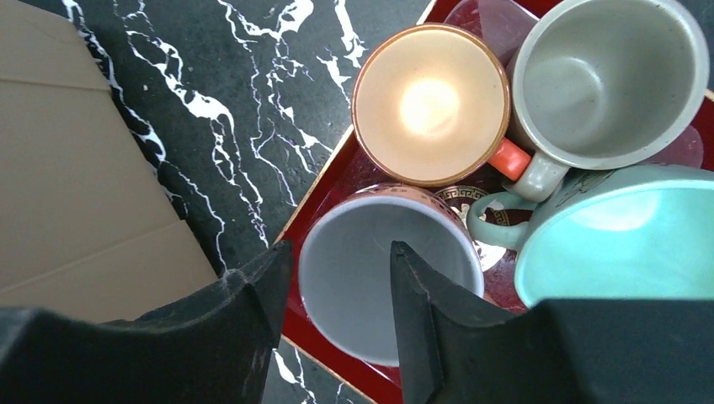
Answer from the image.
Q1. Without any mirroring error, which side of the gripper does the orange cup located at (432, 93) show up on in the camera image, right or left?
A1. right

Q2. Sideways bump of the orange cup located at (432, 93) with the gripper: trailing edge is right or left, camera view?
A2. left

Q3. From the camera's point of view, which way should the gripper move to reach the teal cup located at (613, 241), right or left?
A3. right

